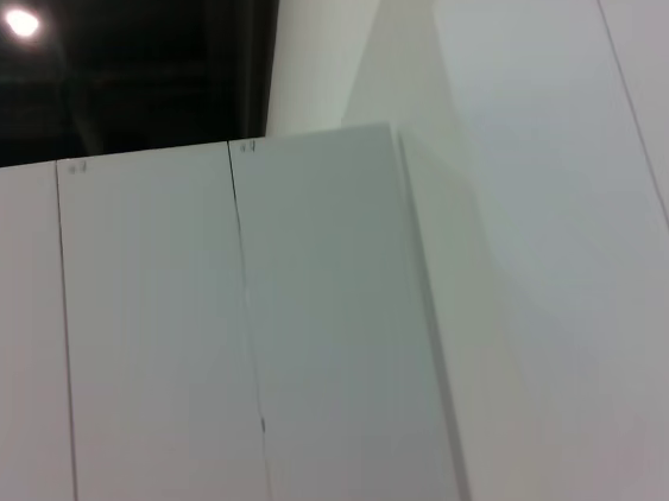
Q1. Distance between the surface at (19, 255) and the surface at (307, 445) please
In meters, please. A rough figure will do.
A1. 0.6 m

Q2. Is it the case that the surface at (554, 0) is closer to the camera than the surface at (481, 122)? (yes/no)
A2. yes

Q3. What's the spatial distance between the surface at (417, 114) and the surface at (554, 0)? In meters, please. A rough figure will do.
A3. 0.5 m

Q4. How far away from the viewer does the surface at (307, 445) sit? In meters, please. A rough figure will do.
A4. 1.3 m

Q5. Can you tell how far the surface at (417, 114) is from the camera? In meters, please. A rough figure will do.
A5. 1.3 m

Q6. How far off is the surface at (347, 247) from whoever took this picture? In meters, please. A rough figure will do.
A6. 1.4 m

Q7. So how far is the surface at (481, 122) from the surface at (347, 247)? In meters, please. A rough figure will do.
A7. 0.4 m

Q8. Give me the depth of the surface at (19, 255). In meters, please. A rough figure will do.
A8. 1.3 m

